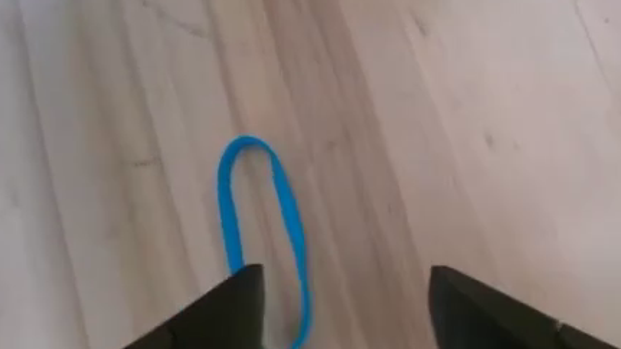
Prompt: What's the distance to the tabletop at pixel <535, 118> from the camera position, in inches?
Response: It's about 5.2 inches away.

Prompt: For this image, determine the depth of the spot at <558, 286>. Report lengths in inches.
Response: That's 4.9 inches.

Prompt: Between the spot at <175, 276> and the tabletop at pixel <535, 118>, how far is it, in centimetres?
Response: Straight line: 12.3 centimetres.

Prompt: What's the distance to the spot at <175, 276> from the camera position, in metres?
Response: Roughly 0.157 metres from the viewpoint.

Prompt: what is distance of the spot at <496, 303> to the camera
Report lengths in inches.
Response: Estimated at 3.2 inches.

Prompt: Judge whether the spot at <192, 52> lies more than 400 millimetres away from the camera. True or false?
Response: False.

